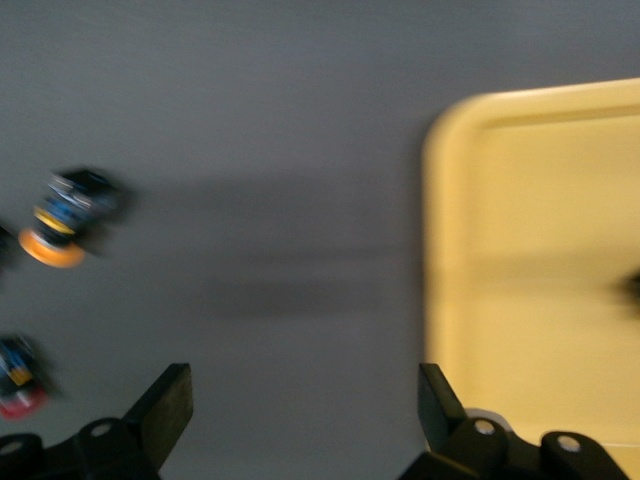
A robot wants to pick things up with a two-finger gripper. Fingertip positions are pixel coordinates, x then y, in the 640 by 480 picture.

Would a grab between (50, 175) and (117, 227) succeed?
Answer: Yes

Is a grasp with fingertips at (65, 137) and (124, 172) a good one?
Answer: No

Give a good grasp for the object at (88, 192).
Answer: [[51, 180], [102, 262]]

